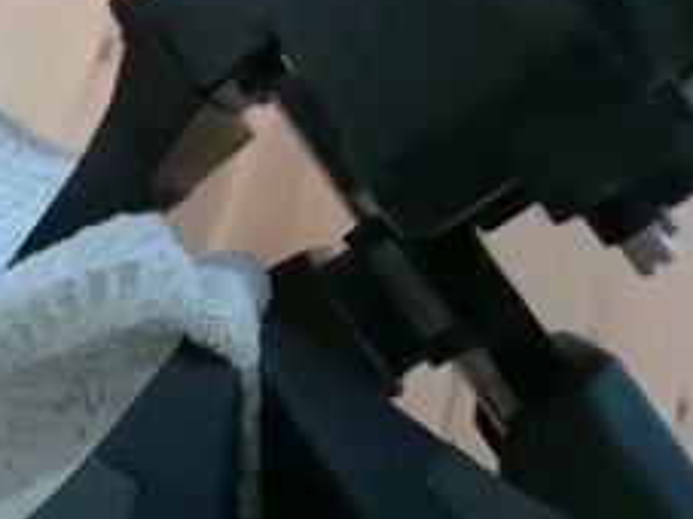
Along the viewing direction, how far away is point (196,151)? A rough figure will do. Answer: Its depth is about 19 cm.
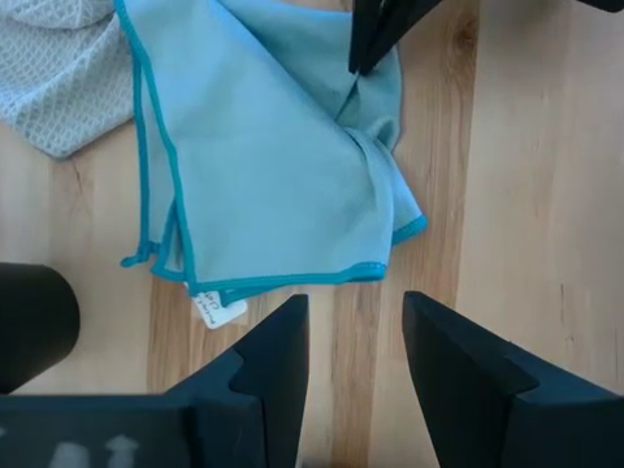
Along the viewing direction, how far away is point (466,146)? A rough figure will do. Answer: Its depth is about 24 cm.
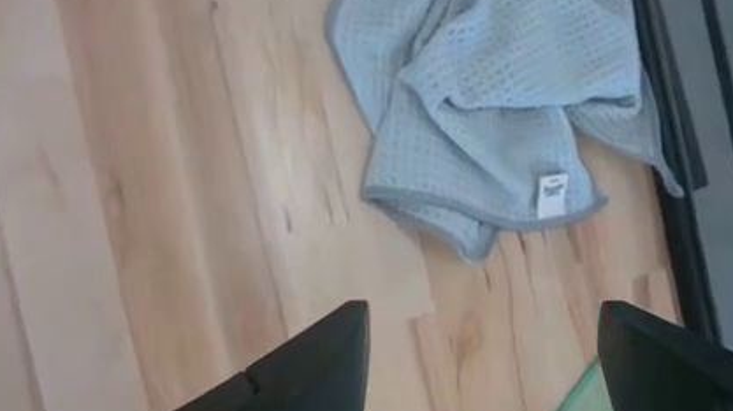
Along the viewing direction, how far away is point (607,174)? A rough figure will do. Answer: Its depth is about 44 cm.
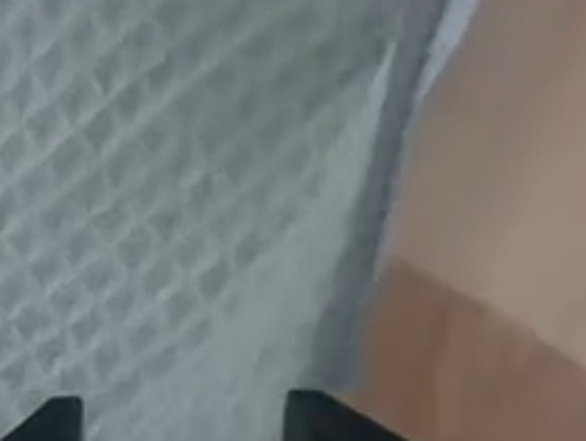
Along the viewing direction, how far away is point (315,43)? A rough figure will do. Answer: Its depth is about 16 cm.
